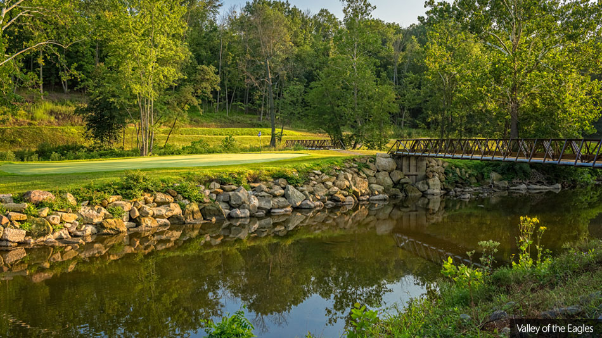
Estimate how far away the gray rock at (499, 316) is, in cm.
553.9
